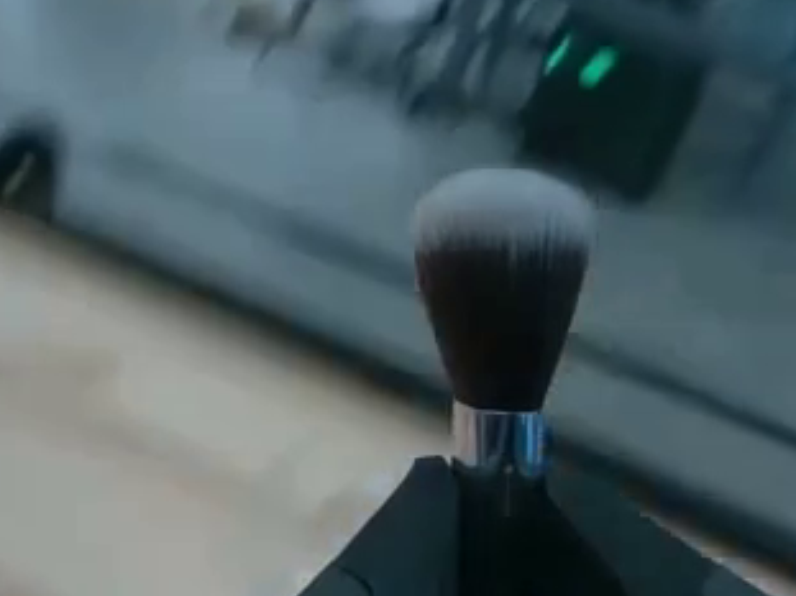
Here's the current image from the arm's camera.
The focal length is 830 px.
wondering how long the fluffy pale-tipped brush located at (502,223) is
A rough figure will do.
1in.
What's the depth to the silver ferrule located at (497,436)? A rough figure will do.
4in.
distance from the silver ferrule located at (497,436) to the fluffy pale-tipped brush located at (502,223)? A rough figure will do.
1in.
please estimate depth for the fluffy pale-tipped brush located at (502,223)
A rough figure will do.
4in.
